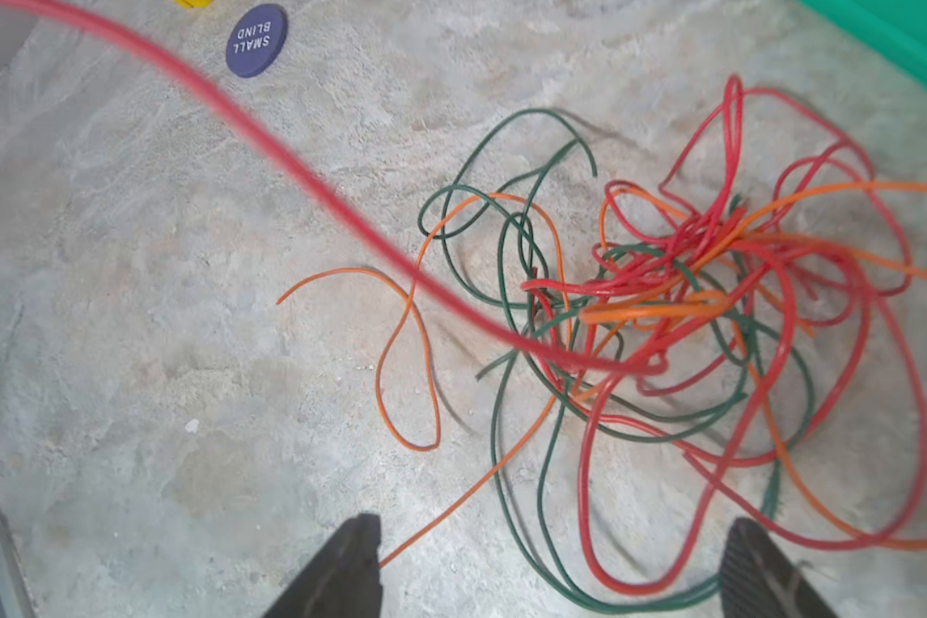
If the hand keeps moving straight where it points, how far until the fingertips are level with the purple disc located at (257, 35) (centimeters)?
Around 30.4 centimeters
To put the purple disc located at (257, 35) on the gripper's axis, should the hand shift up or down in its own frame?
Up
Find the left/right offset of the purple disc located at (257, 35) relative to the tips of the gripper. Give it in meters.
Left by 0.189 meters
